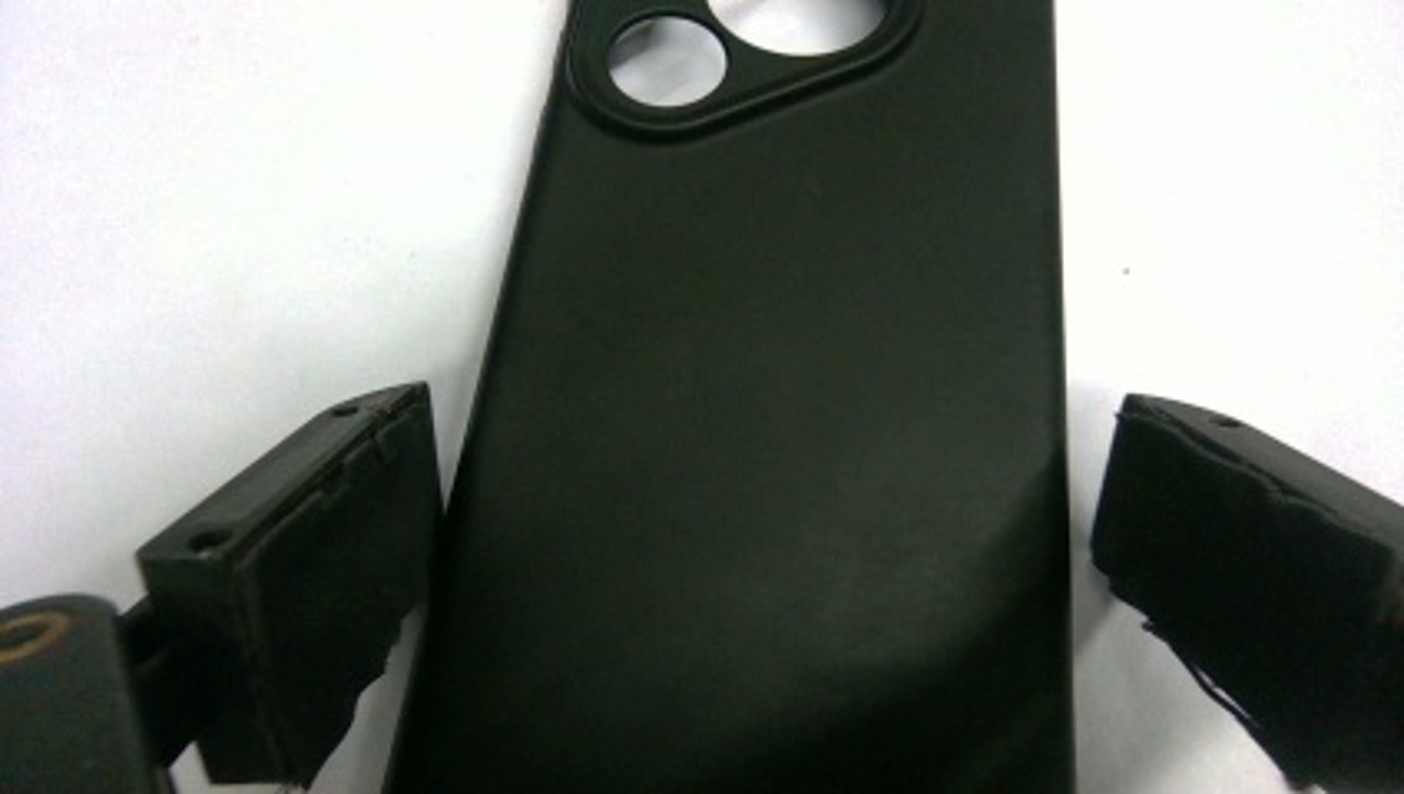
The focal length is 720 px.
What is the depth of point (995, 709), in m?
0.078
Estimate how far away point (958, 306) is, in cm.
9.0
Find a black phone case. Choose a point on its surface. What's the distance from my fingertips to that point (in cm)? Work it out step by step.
Where the fingertips would meet: pixel (763, 445), depth ≈ 11.4 cm
Black phone case: pixel (746, 610), depth ≈ 8.2 cm
Forward = object depth − fingertip depth = 8.2 − 11.4 = -3.2 cm
Right of the fingertips ≈ -0.5 cm
Down from the fingertips ≈ 1.7 cm
Straight-line distance = √(forward² + right² + down²) = √((-3.2)² + (-0.5)² + 1.7²) = 3.7 cm
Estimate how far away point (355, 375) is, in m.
0.103
